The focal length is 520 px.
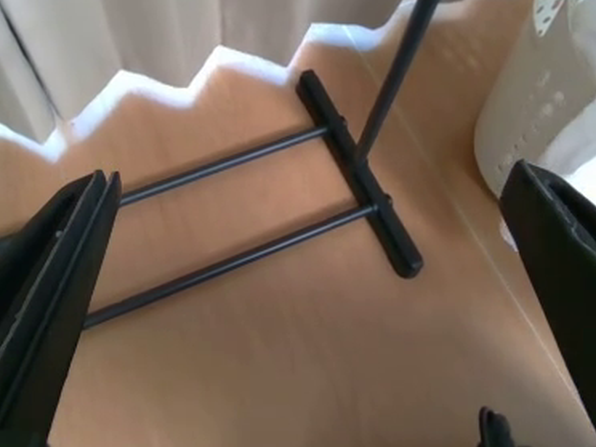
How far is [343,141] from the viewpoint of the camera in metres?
0.894

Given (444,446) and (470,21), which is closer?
(444,446)

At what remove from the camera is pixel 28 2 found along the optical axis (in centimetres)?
62.0

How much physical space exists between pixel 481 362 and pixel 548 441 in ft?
0.436

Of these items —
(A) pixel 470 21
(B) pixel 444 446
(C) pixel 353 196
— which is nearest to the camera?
(B) pixel 444 446

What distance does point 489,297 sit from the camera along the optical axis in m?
0.842

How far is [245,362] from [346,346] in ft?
0.492

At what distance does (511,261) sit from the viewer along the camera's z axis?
86.4cm

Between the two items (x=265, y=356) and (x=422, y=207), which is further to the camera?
(x=422, y=207)

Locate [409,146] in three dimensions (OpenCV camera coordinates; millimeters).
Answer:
(197, -138, 945)

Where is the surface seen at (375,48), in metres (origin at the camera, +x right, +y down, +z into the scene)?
(0.152, -0.346, 1.036)

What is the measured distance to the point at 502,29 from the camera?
1.097m

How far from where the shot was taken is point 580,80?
24.36 inches

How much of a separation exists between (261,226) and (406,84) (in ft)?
1.338

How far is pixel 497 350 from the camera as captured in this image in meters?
0.808

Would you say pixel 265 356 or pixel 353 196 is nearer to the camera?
pixel 265 356

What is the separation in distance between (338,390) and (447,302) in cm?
22.1

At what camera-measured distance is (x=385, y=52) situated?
3.389 feet

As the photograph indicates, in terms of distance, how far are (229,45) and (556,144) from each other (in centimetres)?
58.0

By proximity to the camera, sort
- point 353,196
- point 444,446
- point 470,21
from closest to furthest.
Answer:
point 444,446, point 353,196, point 470,21

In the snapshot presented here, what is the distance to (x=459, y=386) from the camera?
778mm

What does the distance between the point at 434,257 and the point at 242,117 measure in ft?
1.342

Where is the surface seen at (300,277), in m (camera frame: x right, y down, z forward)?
(0.003, 0.084, 0.822)
